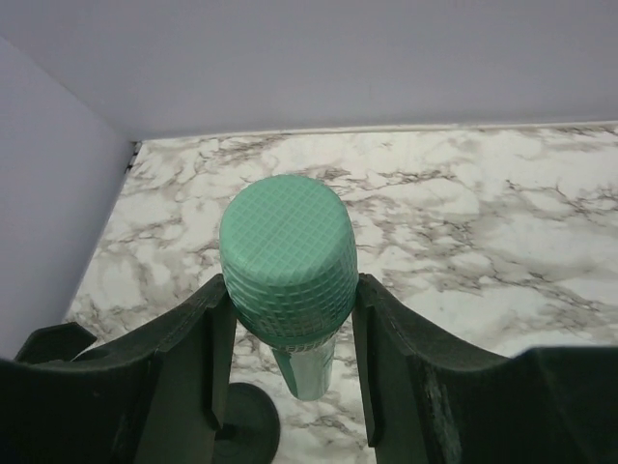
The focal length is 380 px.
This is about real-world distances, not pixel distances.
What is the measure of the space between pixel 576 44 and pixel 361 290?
1.408ft

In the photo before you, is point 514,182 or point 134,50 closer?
point 514,182

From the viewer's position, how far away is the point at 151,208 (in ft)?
2.165

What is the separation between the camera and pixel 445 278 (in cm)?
44.5

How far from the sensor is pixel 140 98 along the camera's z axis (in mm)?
640

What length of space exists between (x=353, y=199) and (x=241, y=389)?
0.938ft

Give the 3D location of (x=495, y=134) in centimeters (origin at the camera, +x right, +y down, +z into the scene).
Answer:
(24.5, -13.2, 50.0)

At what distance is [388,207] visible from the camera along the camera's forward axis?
0.508m

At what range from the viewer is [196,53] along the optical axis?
0.520 meters

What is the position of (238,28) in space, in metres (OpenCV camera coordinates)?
(-0.091, -0.255, 0.467)

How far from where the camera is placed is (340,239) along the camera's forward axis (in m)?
0.099

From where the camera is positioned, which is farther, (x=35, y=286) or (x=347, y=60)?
(x=35, y=286)

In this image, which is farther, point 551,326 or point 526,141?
point 526,141

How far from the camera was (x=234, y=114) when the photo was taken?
0.627m

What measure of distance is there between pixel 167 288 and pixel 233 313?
490mm

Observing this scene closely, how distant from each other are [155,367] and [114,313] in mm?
603

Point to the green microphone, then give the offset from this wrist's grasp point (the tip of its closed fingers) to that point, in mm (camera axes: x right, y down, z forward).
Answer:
(288,255), offset (0, -14, -54)

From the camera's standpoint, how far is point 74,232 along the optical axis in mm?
673
